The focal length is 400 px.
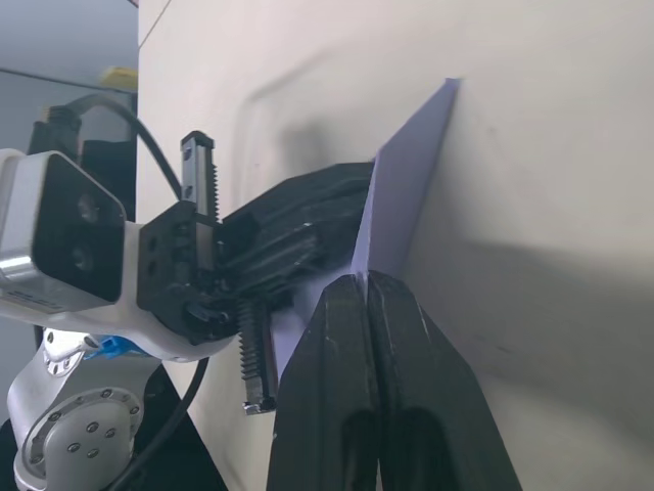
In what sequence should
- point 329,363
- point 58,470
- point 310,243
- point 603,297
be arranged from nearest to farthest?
point 329,363 < point 603,297 < point 310,243 < point 58,470

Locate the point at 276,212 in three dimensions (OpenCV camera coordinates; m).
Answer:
(-0.019, -0.011, 0.145)

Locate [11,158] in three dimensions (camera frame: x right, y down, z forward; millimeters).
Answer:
(-99, -27, 124)

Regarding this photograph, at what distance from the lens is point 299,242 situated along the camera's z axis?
0.14m

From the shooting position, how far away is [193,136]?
16.9 cm

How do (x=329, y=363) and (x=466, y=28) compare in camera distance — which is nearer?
(x=329, y=363)

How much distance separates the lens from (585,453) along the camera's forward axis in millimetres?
92

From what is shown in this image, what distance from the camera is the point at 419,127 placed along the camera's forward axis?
0.383 ft

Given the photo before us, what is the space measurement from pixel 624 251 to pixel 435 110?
2.45 inches

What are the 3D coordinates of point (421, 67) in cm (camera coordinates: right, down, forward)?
(3.1, -5.9, 13.3)

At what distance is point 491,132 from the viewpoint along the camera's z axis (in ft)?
0.37

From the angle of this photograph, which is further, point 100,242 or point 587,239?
point 100,242

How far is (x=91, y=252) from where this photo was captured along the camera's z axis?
133 mm

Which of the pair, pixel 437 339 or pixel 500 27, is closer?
pixel 437 339

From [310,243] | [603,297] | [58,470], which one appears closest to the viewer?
[603,297]

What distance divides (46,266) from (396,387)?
0.11 metres

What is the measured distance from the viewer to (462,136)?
11.9 cm

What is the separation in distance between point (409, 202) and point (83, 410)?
22.5cm

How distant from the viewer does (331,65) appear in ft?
0.59

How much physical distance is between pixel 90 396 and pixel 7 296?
0.14 m

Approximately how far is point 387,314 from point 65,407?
9.11 inches

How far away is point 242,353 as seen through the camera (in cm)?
15.8

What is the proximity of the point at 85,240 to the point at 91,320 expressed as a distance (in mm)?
29
